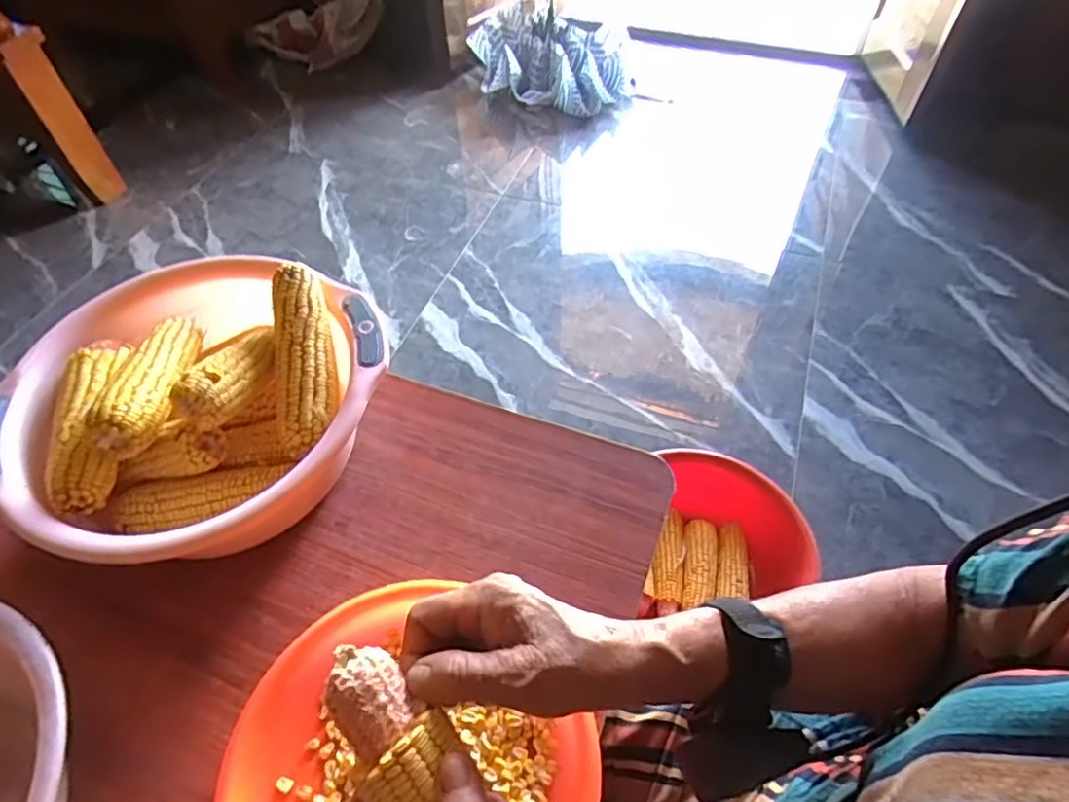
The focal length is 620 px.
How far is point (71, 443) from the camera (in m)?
0.475
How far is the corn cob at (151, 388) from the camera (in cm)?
50.5
